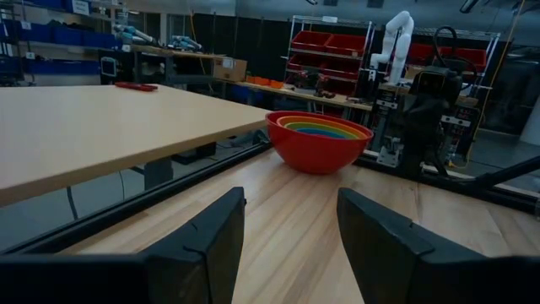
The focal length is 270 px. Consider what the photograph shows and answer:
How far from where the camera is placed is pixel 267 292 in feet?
0.973

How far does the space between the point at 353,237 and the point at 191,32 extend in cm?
541.6

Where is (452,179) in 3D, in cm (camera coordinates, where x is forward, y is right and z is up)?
(66.0, 44.0, -6.0)

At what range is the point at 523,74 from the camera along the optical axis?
4.262m

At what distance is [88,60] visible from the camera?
3389 mm

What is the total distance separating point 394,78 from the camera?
8.087 feet

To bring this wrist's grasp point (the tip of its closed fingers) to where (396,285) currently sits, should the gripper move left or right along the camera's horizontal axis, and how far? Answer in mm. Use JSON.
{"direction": "right", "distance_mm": 21}

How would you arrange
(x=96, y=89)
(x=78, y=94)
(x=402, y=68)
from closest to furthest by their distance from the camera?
(x=78, y=94) → (x=96, y=89) → (x=402, y=68)

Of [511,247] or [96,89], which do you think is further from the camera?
[96,89]

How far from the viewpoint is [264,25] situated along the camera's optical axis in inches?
174.03

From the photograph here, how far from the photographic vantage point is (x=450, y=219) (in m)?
0.514

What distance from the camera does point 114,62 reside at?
3.263 metres

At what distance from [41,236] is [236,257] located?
0.335 metres

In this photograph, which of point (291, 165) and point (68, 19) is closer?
point (291, 165)

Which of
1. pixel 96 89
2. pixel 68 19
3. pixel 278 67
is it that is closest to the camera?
pixel 96 89

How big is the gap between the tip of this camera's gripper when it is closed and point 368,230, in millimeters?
34

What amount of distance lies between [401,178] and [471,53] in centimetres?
395.4

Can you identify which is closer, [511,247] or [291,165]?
[511,247]

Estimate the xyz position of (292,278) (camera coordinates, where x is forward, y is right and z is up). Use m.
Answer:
(0.320, 0.024, -0.145)

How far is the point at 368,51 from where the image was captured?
12.065ft

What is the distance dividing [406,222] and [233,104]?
112.7 centimetres

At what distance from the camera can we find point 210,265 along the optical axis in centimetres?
6.2

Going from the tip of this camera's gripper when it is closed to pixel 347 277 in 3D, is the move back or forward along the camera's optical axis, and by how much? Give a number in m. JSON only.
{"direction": "forward", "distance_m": 0.224}

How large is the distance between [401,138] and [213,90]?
10.042 ft

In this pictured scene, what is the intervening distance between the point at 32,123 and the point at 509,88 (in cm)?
583.0

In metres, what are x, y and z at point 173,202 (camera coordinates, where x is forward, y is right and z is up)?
(0.443, -0.160, -0.077)

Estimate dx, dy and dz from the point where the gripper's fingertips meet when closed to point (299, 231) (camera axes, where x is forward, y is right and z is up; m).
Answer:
(0.302, 0.032, -0.097)
